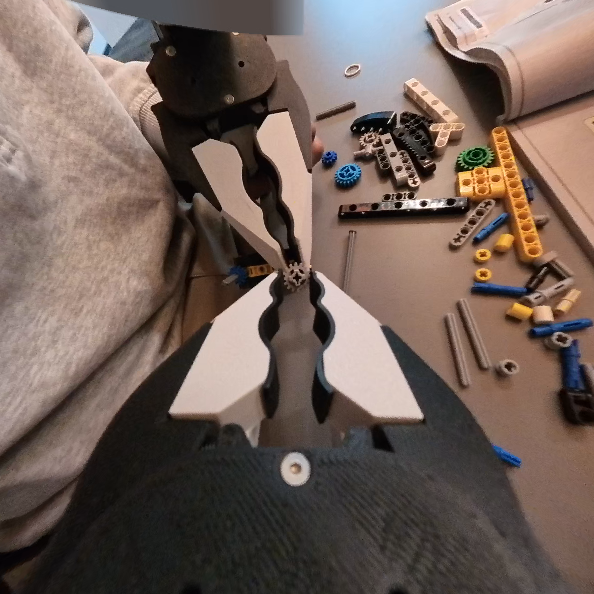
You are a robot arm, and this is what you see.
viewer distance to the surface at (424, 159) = 18.4 centimetres
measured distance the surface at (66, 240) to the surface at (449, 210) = 26.0 centimetres
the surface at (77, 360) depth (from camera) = 16.2 centimetres
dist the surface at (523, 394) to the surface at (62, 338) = 26.7 centimetres
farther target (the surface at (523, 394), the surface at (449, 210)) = the surface at (449, 210)
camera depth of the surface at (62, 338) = 16.0 centimetres
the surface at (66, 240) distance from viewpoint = 17.0 centimetres
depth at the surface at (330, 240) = 19.5 centimetres
